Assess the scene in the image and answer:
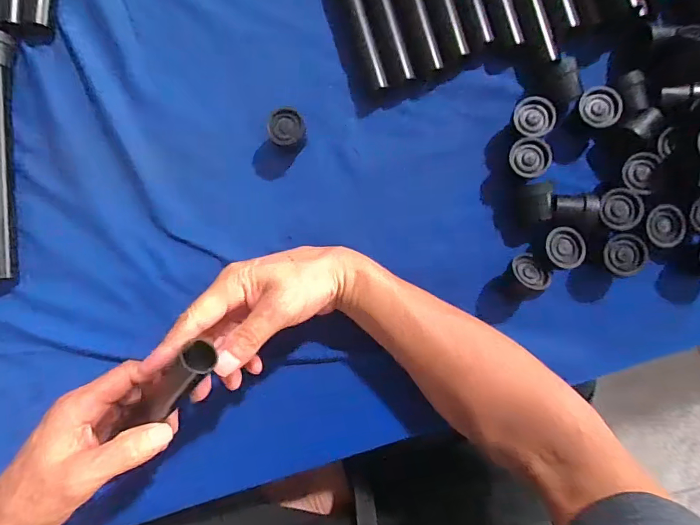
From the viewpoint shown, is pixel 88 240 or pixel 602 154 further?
pixel 88 240

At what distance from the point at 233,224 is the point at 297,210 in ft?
0.21

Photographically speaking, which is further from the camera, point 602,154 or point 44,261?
point 44,261

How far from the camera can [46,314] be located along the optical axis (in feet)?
1.31

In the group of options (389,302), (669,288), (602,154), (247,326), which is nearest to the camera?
(247,326)

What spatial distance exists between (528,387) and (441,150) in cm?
22.1

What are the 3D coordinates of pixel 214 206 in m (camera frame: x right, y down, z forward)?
(-0.132, -0.055, 0.403)

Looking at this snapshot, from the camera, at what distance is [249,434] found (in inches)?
15.70

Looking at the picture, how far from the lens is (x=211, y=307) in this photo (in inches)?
11.55

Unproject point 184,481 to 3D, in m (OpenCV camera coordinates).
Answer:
(-0.155, 0.205, 0.388)

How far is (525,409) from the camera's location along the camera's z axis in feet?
0.99

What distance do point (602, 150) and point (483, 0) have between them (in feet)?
0.57

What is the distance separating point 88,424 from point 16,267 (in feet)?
0.72

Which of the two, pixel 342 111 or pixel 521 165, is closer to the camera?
pixel 521 165

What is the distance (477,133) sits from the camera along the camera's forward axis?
1.263ft

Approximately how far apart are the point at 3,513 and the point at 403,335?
29.0cm

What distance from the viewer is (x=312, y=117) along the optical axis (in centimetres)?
40.2

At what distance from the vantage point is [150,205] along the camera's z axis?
15.98 inches

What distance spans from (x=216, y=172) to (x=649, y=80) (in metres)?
0.40

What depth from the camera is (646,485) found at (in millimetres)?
267

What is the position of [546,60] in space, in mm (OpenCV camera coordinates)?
(175, -179, 366)

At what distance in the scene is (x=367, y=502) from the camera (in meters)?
0.46

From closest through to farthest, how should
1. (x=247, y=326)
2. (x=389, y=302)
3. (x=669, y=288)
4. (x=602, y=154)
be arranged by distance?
(x=247, y=326) → (x=389, y=302) → (x=602, y=154) → (x=669, y=288)
